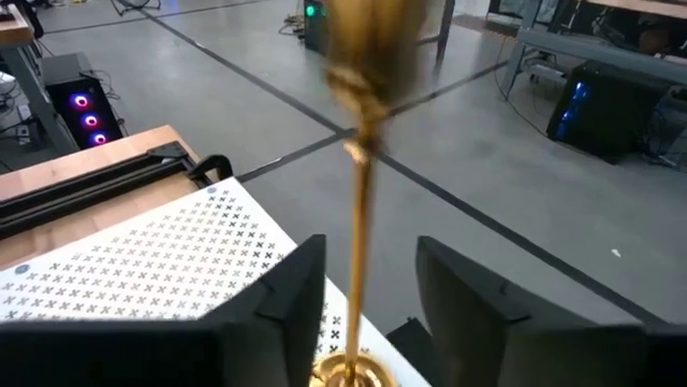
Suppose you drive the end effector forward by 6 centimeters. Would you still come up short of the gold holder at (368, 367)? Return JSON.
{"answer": true}
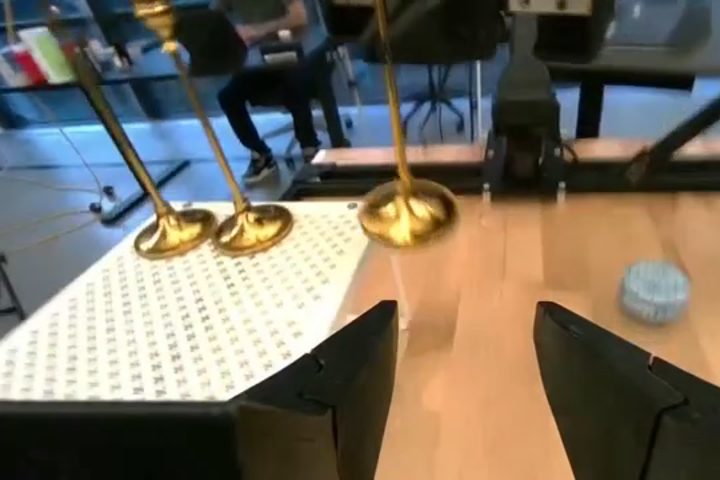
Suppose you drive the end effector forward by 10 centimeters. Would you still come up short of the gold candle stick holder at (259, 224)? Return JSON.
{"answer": true}
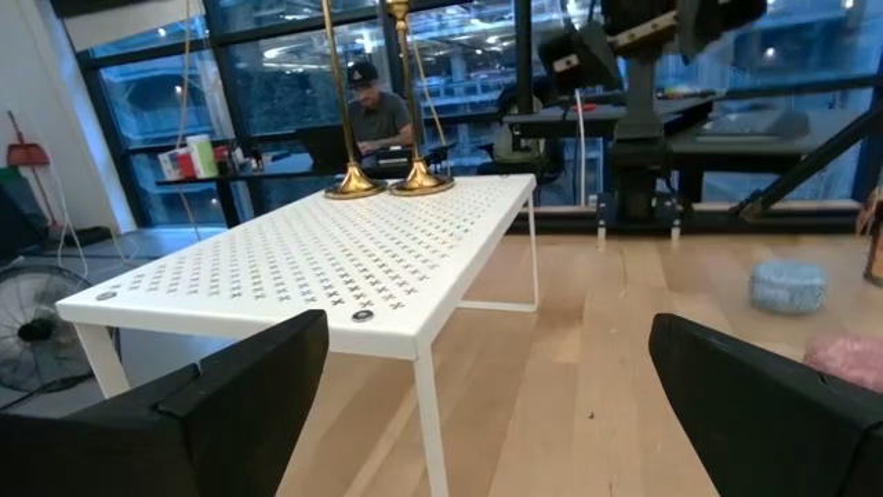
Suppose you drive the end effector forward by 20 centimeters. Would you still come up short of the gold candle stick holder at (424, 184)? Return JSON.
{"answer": true}
